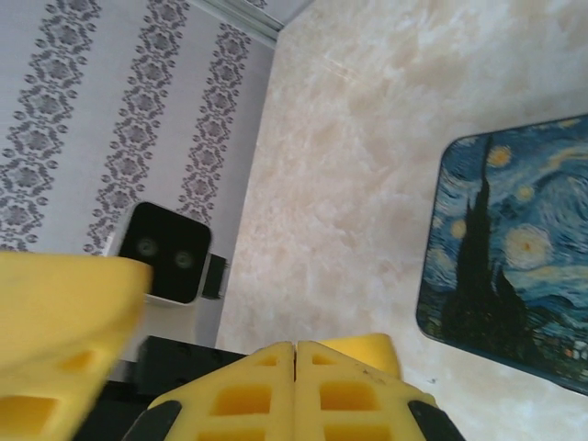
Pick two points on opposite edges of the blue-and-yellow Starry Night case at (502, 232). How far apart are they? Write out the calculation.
Actual span ≈ 12.7 cm
Endpoints: (502, 131), (502, 362)
Span in pixels = 362 - 131 = 231 px
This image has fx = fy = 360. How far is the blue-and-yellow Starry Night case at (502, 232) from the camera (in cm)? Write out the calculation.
Distance = focal length · actual span / span in pixels = 360 · 12.7 / 231 = 19.8 cm
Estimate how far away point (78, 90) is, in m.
0.59
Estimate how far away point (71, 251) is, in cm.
58.1
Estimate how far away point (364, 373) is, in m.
0.07
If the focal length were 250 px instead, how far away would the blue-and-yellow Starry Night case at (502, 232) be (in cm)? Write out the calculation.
Distance = focal length · actual span / span in pixels = 250 · 12.7 / 231 = 13.7 cm
